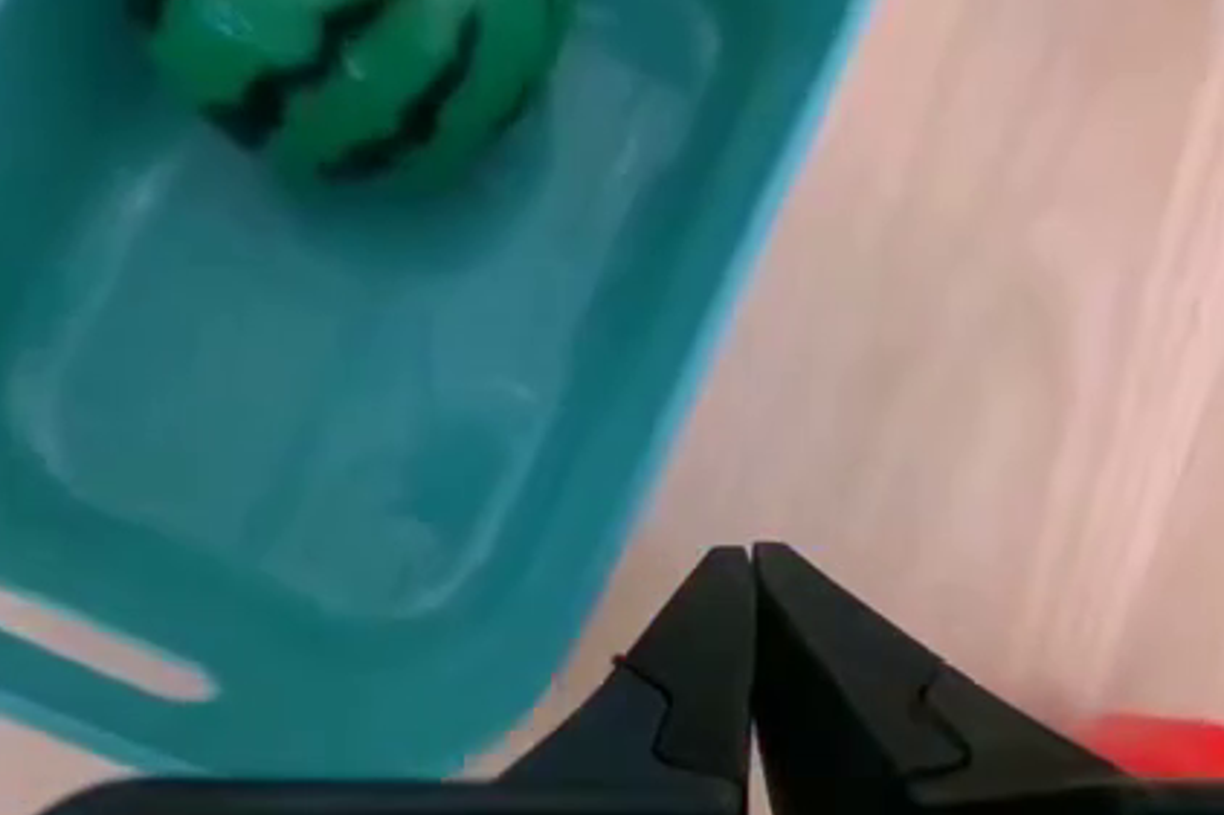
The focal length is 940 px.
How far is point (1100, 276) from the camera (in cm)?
18.0
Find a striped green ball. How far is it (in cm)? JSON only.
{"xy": [355, 15], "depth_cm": 11.3}
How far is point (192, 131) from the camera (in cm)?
15.4
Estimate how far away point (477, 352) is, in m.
0.16
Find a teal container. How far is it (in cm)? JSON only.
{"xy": [239, 407], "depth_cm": 15.3}
